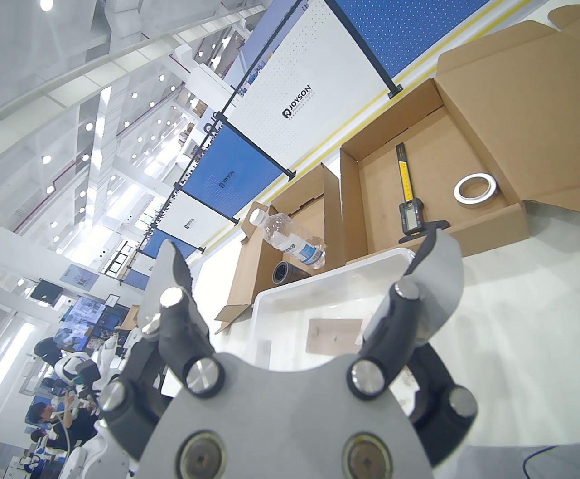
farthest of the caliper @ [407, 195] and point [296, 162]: point [296, 162]
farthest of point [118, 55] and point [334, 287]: point [118, 55]
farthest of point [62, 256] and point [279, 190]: point [62, 256]
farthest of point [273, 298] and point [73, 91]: point [73, 91]
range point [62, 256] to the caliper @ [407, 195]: 7.39 m
